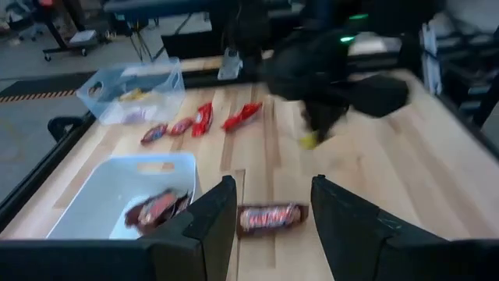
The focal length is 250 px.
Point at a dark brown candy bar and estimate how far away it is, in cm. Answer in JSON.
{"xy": [262, 218], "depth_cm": 30.7}
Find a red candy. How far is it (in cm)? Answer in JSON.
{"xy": [250, 109], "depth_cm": 49.6}
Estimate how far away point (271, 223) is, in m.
0.302
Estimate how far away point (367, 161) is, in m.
0.385
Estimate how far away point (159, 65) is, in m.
0.625
